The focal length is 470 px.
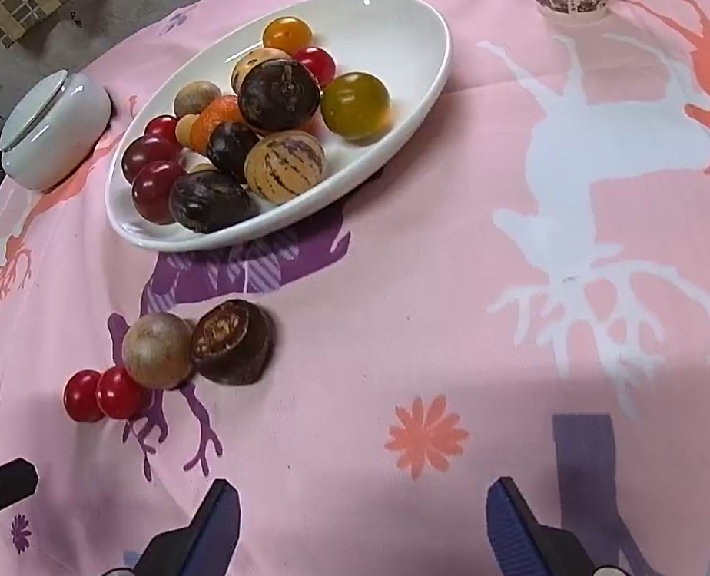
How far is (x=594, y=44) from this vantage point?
0.817 ft

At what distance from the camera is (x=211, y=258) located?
27.1 centimetres

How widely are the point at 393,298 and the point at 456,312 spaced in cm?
3.0

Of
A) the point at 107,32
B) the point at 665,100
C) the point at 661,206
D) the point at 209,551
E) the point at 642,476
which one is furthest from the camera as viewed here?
the point at 107,32

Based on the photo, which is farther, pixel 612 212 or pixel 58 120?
pixel 58 120

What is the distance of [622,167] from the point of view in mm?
202

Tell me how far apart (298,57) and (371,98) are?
0.311 ft

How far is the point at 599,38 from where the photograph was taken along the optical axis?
250 millimetres

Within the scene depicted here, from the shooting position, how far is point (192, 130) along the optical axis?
0.29m

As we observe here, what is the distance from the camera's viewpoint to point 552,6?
26.9 centimetres

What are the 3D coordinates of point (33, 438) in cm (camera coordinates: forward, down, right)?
(26.7, 9.6, -23.1)

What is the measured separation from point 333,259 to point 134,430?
0.470 feet

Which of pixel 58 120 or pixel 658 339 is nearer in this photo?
pixel 658 339

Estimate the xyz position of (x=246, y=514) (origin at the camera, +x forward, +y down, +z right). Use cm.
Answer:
(18.9, 9.9, -4.9)

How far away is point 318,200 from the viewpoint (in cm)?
22.3

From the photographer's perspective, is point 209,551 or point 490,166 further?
point 490,166

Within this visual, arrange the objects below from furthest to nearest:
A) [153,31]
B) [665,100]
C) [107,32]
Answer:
[107,32] → [153,31] → [665,100]

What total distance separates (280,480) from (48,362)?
222mm

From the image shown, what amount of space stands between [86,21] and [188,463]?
121.7 centimetres

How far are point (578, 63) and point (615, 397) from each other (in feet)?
0.68

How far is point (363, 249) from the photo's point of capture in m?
0.23

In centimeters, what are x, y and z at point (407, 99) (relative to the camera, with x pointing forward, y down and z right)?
(27.1, -11.6, 3.1)

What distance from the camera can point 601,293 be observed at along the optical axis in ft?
0.59
